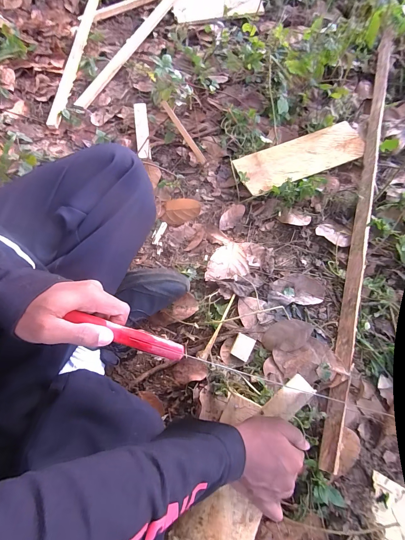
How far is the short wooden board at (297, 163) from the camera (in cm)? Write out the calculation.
Edge pixels: (240, 179), (361, 136)
Real size ≈ 30.4 cm
Apparent size = √((361 − 240)² + (179 − 136)²) = 128 px
Focal length ≈ 270 px
Depth = focal length × real size ÷ apparent size = 270 × 30.4 ÷ 128 = 64.1 cm
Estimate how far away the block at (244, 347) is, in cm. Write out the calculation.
Edge pixels: (247, 336), (237, 358)
Real size ≈ 4.3 cm
Apparent size = √((247 − 237)² + (358 − 336)²) = 24 px
Depth = focal length × real size ÷ apparent size = 270 × 4.3 ÷ 24 = 48.4 cm
